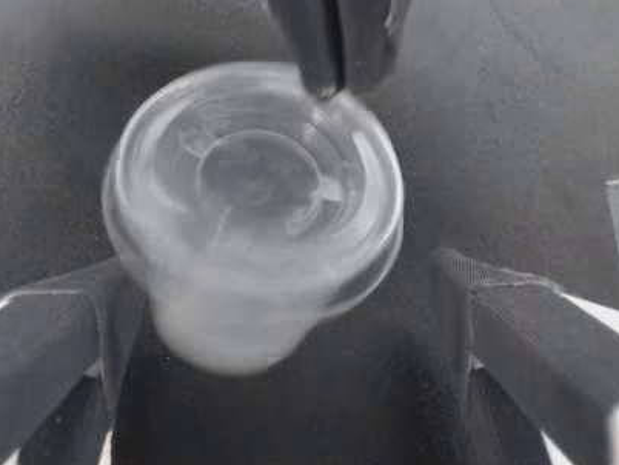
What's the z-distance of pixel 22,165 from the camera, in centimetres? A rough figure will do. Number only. 18
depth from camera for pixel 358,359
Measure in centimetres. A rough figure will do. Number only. 17
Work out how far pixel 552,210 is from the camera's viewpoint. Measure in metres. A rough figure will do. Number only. 0.19
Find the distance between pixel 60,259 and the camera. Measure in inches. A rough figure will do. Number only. 7
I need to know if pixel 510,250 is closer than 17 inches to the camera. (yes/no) yes
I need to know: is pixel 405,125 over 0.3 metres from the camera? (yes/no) no
